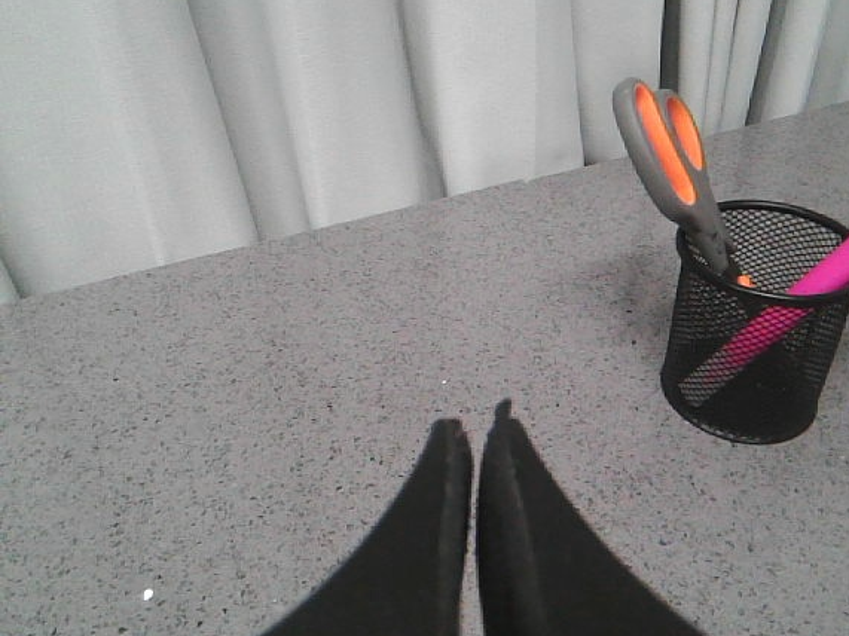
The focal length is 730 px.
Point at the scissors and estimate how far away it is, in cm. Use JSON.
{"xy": [656, 121], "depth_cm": 34.8}
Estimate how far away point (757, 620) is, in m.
0.302
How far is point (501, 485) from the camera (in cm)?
9.0
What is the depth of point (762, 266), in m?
0.394
